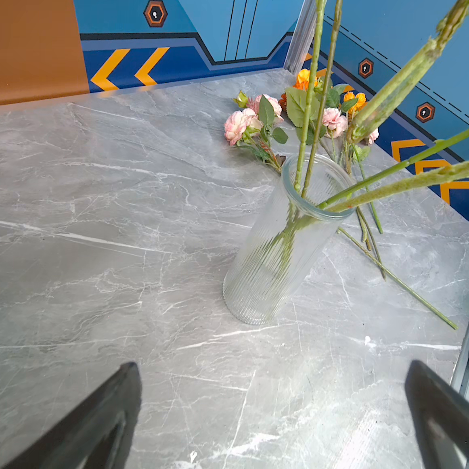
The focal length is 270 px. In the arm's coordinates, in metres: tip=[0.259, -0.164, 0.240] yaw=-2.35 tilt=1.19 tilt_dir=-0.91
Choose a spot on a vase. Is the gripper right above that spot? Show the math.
Vase: pixel (294, 227)
Going straight down, the gripper lands at: (198, 438)
Gap right in the image ≈ 0.036 m
Gap up in the image ≈ 0.116 m
Image right, in the arm's axes = (cos(yaw), sin(yaw)) = (cos(-2.35), sin(-2.35)) = (-0.703, -0.711)
Image up, in the arm's axes = (-sin(yaw), cos(yaw)) = (0.711, -0.703)
Move = gap right × image right + gap up × image up = 0.036 × (-0.703, -0.711) + 0.116 × (0.711, -0.703) = (0.057, -0.107) m
New position = tip + move = (0.259, -0.164) + (0.057, -0.107) = (0.316, -0.271) m
Distance to move = √(0.057² + (-0.107)²) = 0.121 m
Lined up (within 0.02 m)? 0.121 ≥ 0.02, so no
